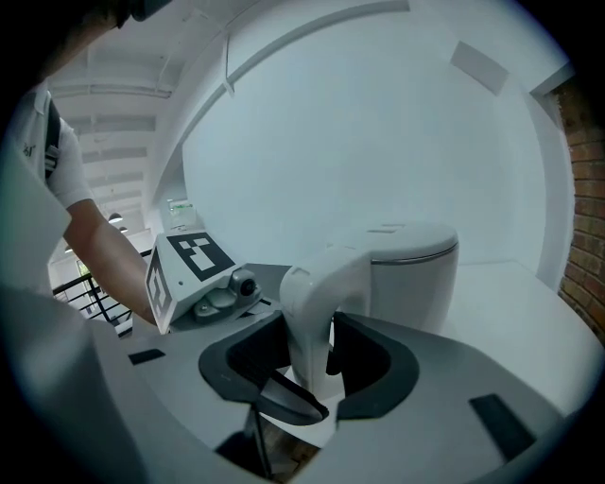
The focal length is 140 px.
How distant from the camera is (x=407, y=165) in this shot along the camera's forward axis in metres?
0.412

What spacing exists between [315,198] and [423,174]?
1.451ft

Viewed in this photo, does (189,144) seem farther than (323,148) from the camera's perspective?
Yes

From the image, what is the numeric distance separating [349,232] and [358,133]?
1.318 ft

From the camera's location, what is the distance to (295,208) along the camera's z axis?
680 millimetres

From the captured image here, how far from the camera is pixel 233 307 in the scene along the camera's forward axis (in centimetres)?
11.3

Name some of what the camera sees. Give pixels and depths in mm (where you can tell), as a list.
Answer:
- white counter (529, 312)
- plain white wall (378, 142): 434 mm

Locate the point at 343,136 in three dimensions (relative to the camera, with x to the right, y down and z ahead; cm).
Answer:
(16.0, -41.9, 48.4)

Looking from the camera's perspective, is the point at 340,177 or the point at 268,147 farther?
the point at 268,147

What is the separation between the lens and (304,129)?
1.784 ft

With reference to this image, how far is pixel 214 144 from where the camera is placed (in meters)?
0.854

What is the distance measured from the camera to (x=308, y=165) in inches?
23.15

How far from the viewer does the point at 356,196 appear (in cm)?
53.3

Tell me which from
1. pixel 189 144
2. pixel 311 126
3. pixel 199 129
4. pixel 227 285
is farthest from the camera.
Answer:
pixel 189 144

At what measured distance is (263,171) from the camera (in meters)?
0.710

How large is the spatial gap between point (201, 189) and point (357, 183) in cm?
126.8

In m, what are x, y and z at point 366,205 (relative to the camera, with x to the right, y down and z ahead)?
(0.248, -0.140, 0.526)

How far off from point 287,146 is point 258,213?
398mm
